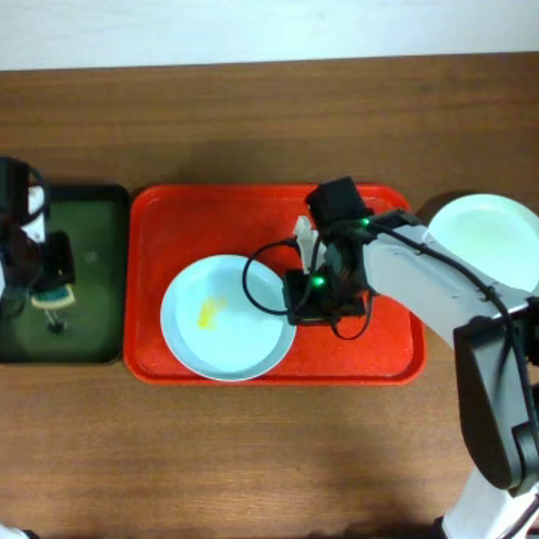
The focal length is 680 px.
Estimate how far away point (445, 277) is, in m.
0.56
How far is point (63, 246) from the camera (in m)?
0.80
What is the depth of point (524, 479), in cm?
48.7
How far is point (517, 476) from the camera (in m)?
0.48
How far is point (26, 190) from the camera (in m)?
0.72
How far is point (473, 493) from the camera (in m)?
0.60
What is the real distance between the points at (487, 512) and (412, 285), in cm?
20.6
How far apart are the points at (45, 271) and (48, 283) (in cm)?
1.8
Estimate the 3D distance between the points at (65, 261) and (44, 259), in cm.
3.1
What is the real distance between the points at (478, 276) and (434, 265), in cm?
3.9
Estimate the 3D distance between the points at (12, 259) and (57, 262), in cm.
15.6
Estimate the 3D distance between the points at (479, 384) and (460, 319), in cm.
5.5
